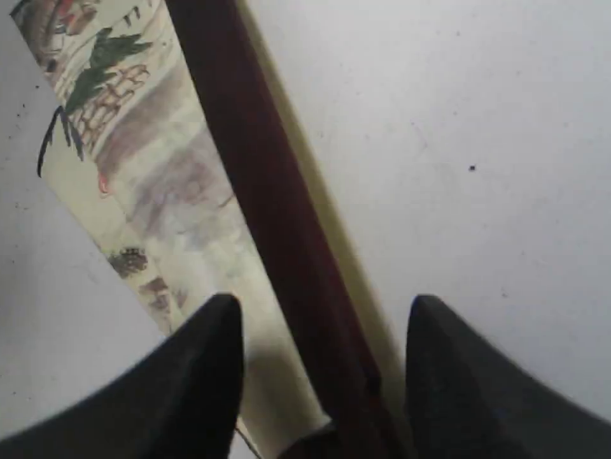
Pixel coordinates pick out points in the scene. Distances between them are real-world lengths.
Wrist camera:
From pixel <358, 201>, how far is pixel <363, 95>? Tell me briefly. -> approx 0.026 m
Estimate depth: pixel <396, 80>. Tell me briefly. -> About 0.134 m.
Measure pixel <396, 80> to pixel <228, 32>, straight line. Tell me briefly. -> It's about 0.061 m.
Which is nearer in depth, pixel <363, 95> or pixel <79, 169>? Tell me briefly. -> Pixel <363, 95> is closer to the camera.
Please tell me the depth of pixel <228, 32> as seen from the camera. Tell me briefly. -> Close to 0.169 m.
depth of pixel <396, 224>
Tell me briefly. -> Estimated at 0.131 m.
